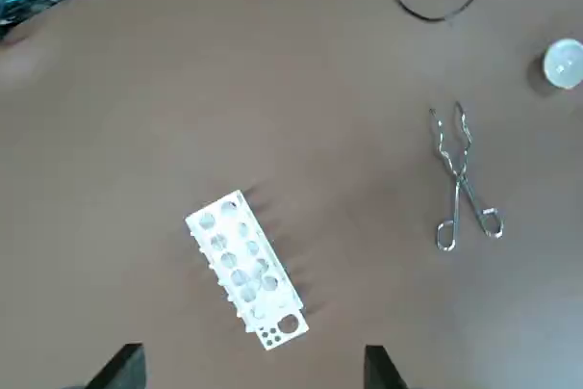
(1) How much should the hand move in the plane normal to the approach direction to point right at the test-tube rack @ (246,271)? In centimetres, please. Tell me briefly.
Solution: The gripper should go 4.0 centimetres left and 5.3 centimetres down.
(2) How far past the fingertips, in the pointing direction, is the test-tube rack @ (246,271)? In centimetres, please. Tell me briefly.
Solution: 36.2 centimetres from the fingertips.
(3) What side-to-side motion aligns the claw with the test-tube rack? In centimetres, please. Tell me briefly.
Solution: About 4.0 centimetres left.
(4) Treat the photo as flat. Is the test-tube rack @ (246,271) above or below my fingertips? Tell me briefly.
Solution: The test-tube rack @ (246,271) appears above the fingertips in the photo.
